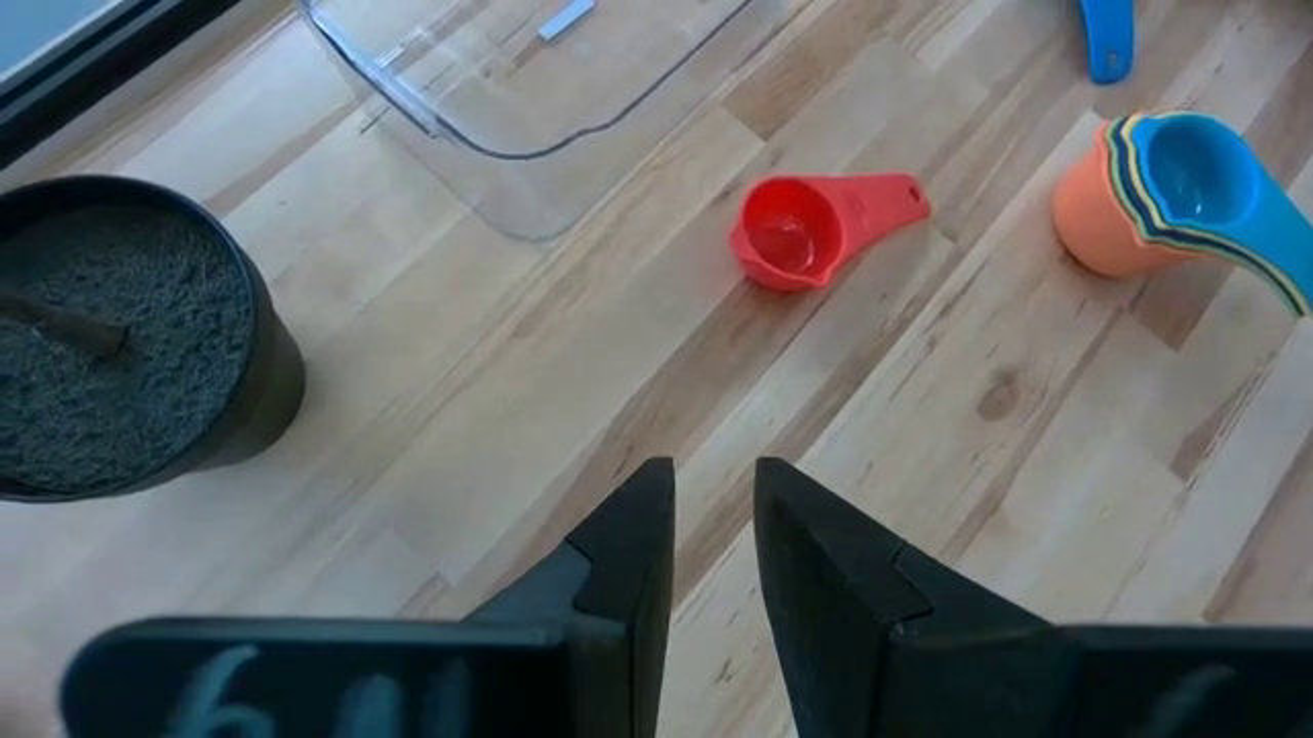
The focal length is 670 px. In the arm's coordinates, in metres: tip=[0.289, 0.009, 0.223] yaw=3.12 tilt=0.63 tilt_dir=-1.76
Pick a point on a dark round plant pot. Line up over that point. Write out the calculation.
Dark round plant pot: pixel (257, 406)
Spot straight below the gripper: (626, 537)
Error right in the image ≈ -0.158 m
Error up in the image ≈ 0.051 m
Image right, in the arm's axes = (cos(yaw), sin(yaw)) = (cos(3.12), sin(3.12)) = (-1.000, 0.022)
Image up, in the arm's axes = (-sin(yaw), cos(yaw)) = (-0.022, -1.000)
Move = error right × image right + error up × image up = -0.158 × (-1.000, 0.022) + 0.051 × (-0.022, -1.000) = (0.157, -0.054) m
Target = tip + move = (0.289, 0.009) + (0.157, -0.054) = (0.446, -0.045) m
Distance to move = √(0.157² + (-0.054)²) = 0.166 m
Lined up before the move (within 0.02 m)? 0.166 ≥ 0.02, so no
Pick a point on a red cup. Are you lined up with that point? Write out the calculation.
Red cup: pixel (813, 218)
Spot straight below the gripper: (626, 537)
Error right in the image ≈ 0.100 m
Error up in the image ≈ 0.171 m
Image right, in the arm's axes = (cos(yaw), sin(yaw)) = (cos(3.12), sin(3.12)) = (-1.000, 0.022)
Image up, in the arm's axes = (-sin(yaw), cos(yaw)) = (-0.022, -1.000)
Move = error right × image right + error up × image up = 0.100 × (-1.000, 0.022) + 0.171 × (-0.022, -1.000) = (-0.104, -0.169) m
Target = tip + move = (0.289, 0.009) + (-0.104, -0.169) = (0.185, -0.160) m
Distance to move = √((-0.104)² + (-0.169)²) = 0.198 m
Lined up (within 0.02 m)? 0.198 ≥ 0.02, so no
